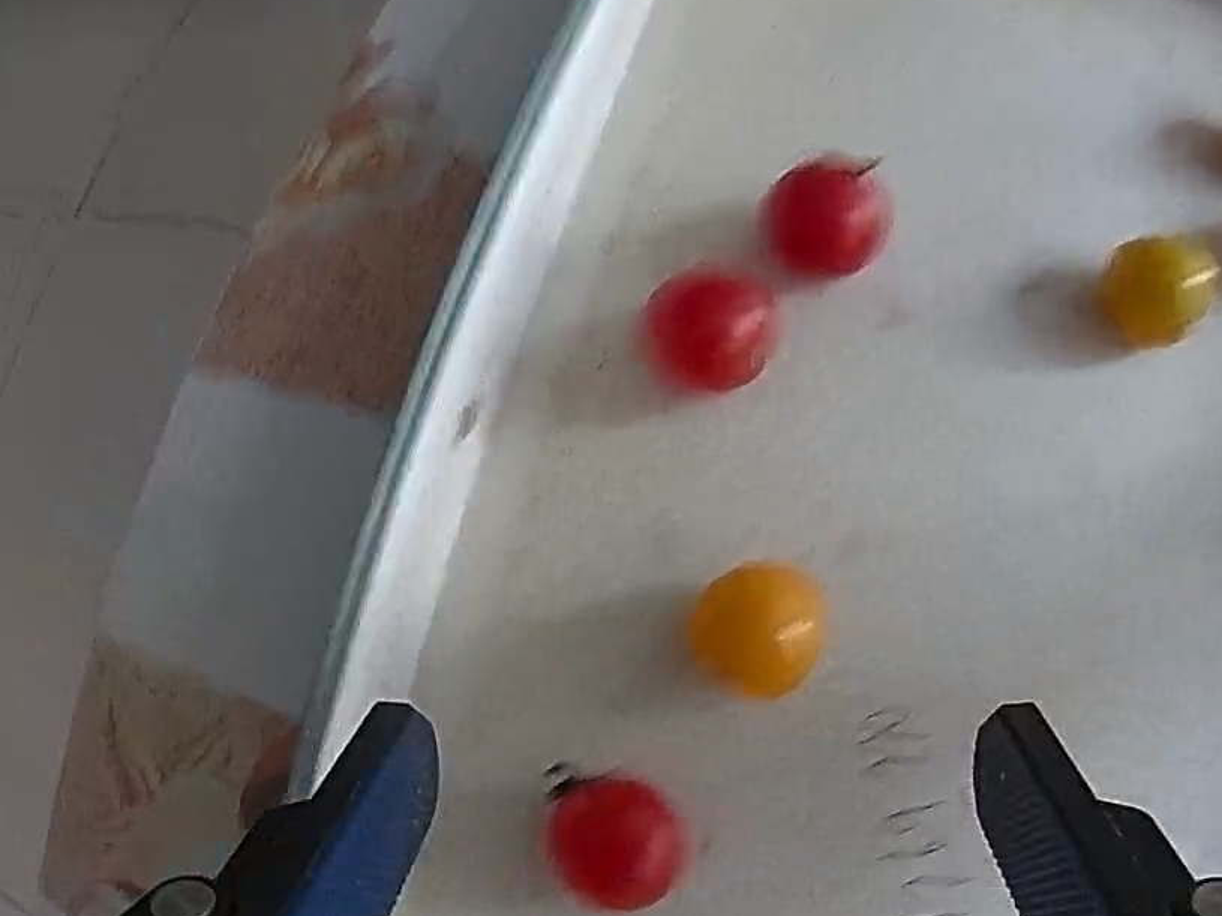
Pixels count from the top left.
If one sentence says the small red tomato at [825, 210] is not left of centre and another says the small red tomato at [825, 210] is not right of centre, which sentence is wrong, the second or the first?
the second
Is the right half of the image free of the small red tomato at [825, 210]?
no
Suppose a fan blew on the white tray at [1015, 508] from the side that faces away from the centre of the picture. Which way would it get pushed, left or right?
left
